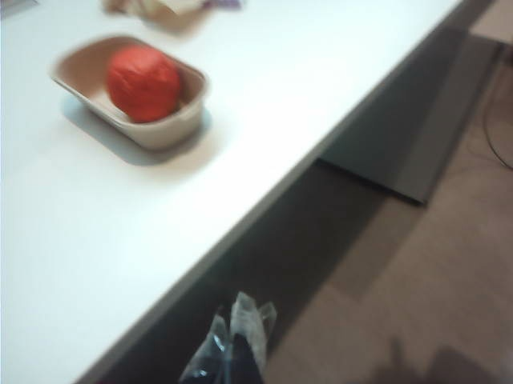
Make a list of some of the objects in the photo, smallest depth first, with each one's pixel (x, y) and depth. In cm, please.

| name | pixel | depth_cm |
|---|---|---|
| red ball | [142, 81] | 36.3 |
| beige cardboard tray | [82, 72] | 43.8 |

